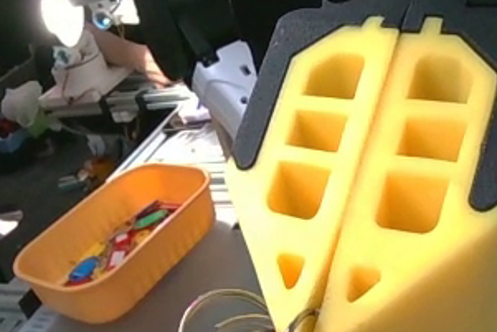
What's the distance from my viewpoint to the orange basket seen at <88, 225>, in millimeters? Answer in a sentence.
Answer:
The estimated depth of the orange basket seen at <88, 225> from the camera is 836 mm.
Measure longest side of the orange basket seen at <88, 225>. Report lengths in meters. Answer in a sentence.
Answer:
The estimate for the length of the orange basket seen at <88, 225> is 0.248 m.
